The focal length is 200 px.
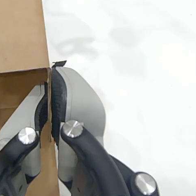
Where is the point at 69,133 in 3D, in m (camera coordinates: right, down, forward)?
(-0.012, 0.015, 0.084)

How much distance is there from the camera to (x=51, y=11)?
28.0cm

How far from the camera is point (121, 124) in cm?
22.7

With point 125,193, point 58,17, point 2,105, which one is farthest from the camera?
point 58,17

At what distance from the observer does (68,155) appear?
83 millimetres

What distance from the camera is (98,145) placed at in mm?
82

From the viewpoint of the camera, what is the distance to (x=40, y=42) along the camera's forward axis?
10.8 centimetres

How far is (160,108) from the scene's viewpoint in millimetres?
238

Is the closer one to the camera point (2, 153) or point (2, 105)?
point (2, 153)

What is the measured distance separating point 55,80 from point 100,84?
5.33 inches

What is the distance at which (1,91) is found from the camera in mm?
170

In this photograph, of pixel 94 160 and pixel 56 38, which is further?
pixel 56 38

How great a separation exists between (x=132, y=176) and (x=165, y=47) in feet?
0.742

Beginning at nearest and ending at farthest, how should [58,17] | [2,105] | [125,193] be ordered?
[125,193] → [2,105] → [58,17]

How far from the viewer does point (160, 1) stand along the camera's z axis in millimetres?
299

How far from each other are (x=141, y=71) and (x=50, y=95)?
167 mm

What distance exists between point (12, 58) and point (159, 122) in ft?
0.588

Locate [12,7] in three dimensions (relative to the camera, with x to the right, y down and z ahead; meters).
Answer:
(-0.053, -0.056, 0.110)

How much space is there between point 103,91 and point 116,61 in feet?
0.147

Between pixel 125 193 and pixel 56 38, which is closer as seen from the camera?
pixel 125 193

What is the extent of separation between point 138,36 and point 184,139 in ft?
0.460

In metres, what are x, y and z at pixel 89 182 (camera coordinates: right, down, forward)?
(-0.003, 0.031, 0.075)

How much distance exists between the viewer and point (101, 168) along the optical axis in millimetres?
73
